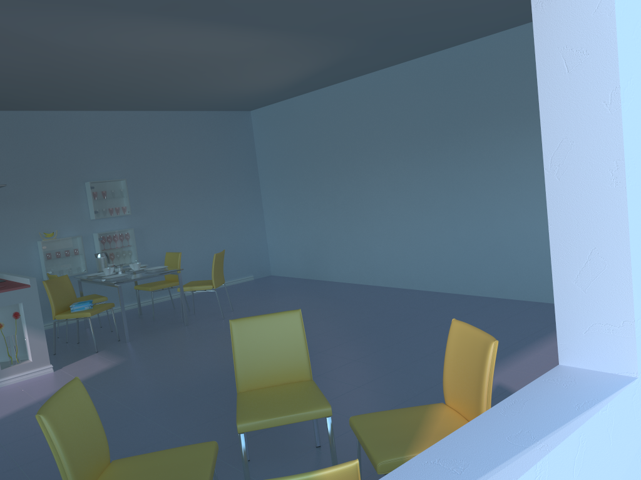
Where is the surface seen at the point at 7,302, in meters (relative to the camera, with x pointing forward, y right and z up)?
(4.40, -2.48, -0.50)

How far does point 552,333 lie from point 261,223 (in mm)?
5128

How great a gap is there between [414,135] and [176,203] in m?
3.38

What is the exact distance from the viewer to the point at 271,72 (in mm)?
5755

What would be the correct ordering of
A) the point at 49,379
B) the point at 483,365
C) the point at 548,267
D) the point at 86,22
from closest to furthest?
1. the point at 483,365
2. the point at 86,22
3. the point at 49,379
4. the point at 548,267

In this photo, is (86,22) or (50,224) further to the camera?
(50,224)

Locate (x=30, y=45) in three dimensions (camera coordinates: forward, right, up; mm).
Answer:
(3955, -2067, 1385)

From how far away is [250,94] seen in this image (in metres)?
6.88

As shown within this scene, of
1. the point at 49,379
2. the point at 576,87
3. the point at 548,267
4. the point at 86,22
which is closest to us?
the point at 576,87

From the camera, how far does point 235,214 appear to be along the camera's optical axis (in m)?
8.10

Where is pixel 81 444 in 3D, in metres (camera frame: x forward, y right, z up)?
(1.83, -0.79, -0.67)

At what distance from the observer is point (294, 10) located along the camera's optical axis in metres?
3.86

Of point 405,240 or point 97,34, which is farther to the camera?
point 405,240

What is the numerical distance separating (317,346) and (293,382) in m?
1.84

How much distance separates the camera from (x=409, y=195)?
607cm

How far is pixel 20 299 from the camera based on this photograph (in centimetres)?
446

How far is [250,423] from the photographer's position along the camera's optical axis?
2204 mm

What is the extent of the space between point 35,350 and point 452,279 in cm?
393

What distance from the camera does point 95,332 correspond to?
5.95m

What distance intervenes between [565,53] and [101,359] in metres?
4.52

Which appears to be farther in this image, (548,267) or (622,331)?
(548,267)

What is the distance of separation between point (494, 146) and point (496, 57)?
829 mm

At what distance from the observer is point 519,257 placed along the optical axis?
512cm
